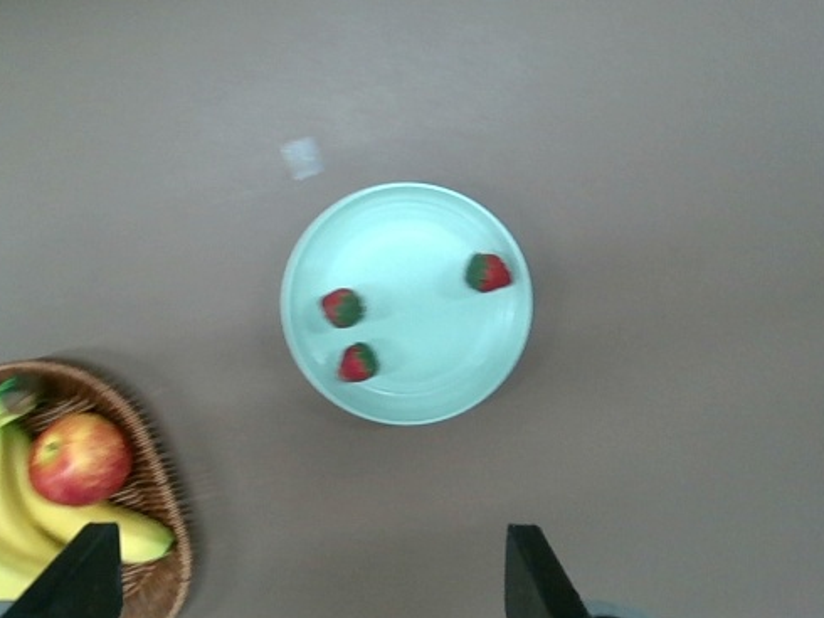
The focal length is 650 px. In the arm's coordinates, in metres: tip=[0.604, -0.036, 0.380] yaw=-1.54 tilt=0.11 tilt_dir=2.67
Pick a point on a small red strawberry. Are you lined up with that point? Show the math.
Small red strawberry: at (488, 275)
Spot straight below the gripper: (368, 282)
Gap right in the picture ≈ 0.095 m
Gap up in the picture ≈ 0.008 m
Picture right, in the arm's axes = (cos(yaw), sin(yaw)) = (cos(-1.54), sin(-1.54)) = (0.031, -1.000)
Picture up, in the arm's axes = (-sin(yaw), cos(yaw)) = (1.000, 0.031)
Move = gap right × picture right + gap up × picture up = 0.095 × (0.031, -1.000) + 0.008 × (1.000, 0.031) = (0.011, -0.095) m
Goal = tip + move = (0.604, -0.036) + (0.011, -0.095) = (0.615, -0.131) m
Length of the move = √(0.011² + (-0.095)²) = 0.096 m
Lined up (within 0.02 m)? 0.096 ≥ 0.02, so no
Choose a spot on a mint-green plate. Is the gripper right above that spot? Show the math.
Mint-green plate: at (397, 243)
Spot straight below the gripper: (368, 282)
Gap right in the picture ≈ 0.025 m
Gap up in the picture ≈ 0.031 m
Picture right, in the arm's axes = (cos(yaw), sin(yaw)) = (cos(-1.54), sin(-1.54)) = (0.031, -1.000)
Picture up, in the arm's axes = (-sin(yaw), cos(yaw)) = (1.000, 0.031)
Move = gap right × picture right + gap up × picture up = 0.025 × (0.031, -1.000) + 0.031 × (1.000, 0.031) = (0.032, -0.024) m
Goal = tip + move = (0.604, -0.036) + (0.032, -0.024) = (0.636, -0.060) m
Length of the move = √(0.032² + (-0.024)²) = 0.040 m
Lined up (within 0.02 m)? 0.040 ≥ 0.02, so no
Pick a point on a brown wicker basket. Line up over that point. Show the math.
Brown wicker basket: at (73, 386)
Spot straight below the gripper: (368, 282)
Gap right in the picture ≈ -0.249 m
Gap up in the picture ≈ -0.080 m
Picture right, in the arm's axes = (cos(yaw), sin(yaw)) = (cos(-1.54), sin(-1.54)) = (0.031, -1.000)
Picture up, in the arm's axes = (-sin(yaw), cos(yaw)) = (1.000, 0.031)
Move = gap right × picture right + gap up × picture up = -0.249 × (0.031, -1.000) + (-0.080) × (1.000, 0.031) = (-0.088, 0.247) m
Goal = tip + move = (0.604, -0.036) + (-0.088, 0.247) = (0.516, 0.211) m
Length of the move = √((-0.088)² + 0.247²) = 0.262 m
Lined up already (within 0.02 m)? 0.262 ≥ 0.02, so no
